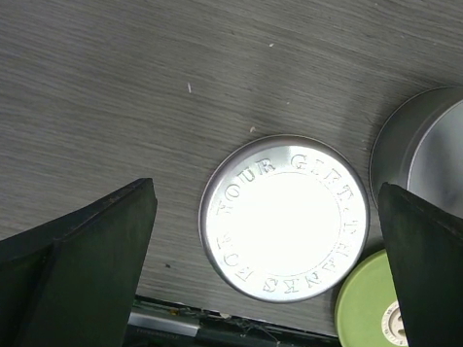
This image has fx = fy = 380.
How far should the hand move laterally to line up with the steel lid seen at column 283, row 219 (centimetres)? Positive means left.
-1.1
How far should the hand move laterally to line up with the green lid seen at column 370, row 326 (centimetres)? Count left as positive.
-8.3
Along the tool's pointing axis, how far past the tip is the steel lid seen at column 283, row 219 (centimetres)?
5.8
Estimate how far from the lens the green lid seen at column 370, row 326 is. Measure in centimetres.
31.1
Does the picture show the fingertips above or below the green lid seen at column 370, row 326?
above
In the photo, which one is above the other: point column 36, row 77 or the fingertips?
point column 36, row 77
